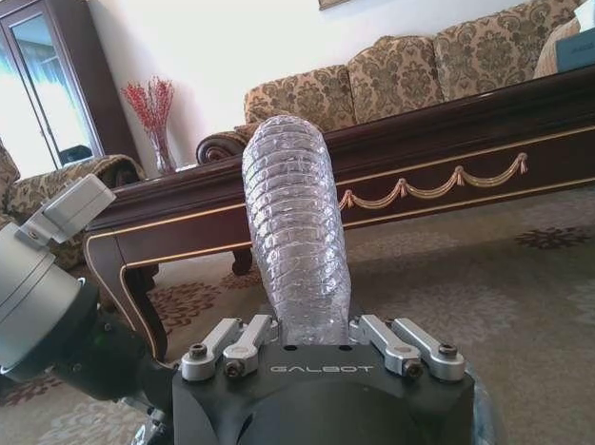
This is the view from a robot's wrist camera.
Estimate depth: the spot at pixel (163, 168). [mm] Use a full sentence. Relative to the camera, the spot at pixel (163, 168) sits at a depth of 2935 mm.
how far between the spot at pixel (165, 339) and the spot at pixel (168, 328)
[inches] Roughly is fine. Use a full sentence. The real-world distance between the spot at pixel (165, 339) and the spot at pixel (168, 328) is approximately 10 in.
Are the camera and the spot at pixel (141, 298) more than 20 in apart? yes
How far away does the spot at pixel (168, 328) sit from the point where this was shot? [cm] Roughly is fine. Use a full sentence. The z-distance from the camera to the spot at pixel (168, 328) is 129 cm.
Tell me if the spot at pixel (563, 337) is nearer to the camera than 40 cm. no
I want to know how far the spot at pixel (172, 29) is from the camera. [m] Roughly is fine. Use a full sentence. Looking through the camera, the spot at pixel (172, 29) is about 2.89 m away.
